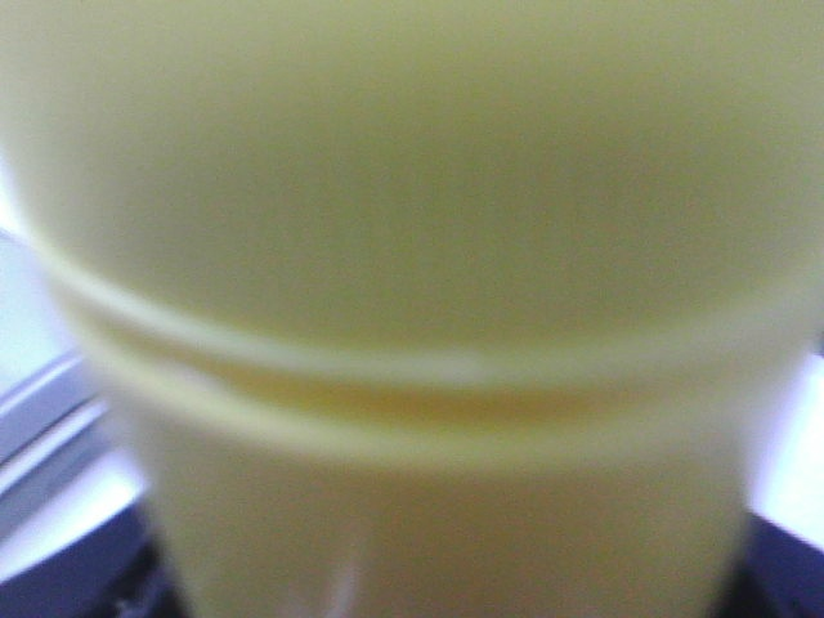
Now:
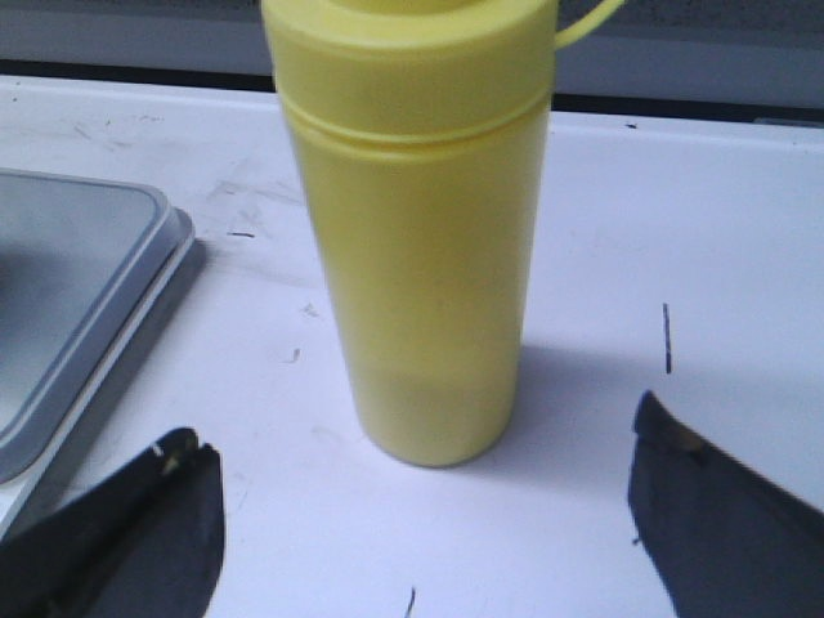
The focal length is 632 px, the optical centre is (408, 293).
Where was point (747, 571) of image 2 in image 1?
on the gripper
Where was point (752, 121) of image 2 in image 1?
out of view
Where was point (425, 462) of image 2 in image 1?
out of view
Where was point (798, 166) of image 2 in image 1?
out of view
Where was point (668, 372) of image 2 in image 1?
out of view
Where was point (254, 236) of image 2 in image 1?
hidden
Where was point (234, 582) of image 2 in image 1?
out of view
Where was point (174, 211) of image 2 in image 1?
hidden
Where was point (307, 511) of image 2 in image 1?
out of view
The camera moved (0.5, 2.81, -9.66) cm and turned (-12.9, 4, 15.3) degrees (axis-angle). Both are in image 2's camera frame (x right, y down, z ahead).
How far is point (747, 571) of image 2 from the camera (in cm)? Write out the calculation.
In image 1: it moves with the camera, so can't triangulate
Depth ≈ 7.8 cm
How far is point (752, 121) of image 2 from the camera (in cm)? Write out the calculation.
In image 1: out of view, so can't triangulate
Depth ≈ 38.2 cm
